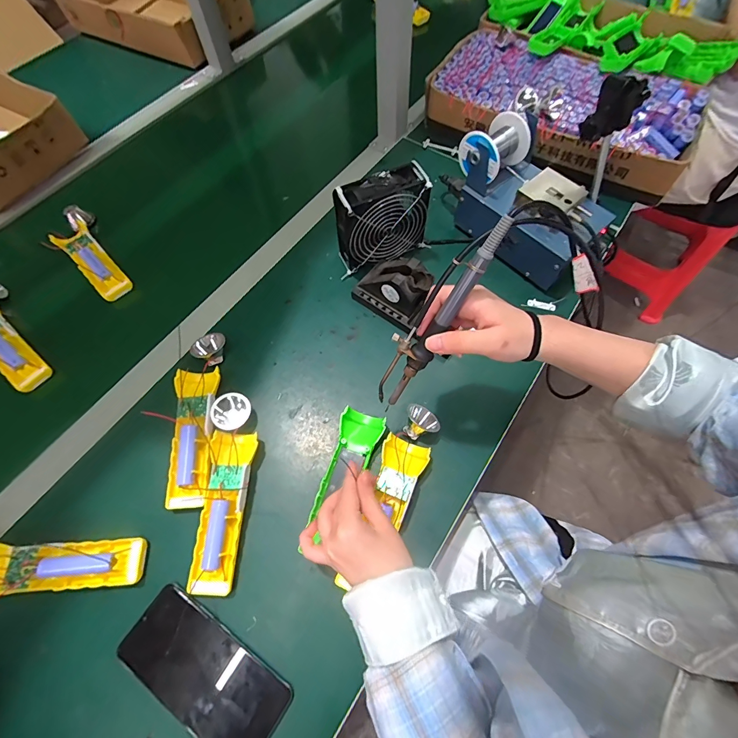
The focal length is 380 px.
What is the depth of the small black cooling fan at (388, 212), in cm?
50.9
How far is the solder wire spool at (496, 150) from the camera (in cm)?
50.2
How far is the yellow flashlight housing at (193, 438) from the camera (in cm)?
43.7
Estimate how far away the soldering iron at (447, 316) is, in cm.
33.2
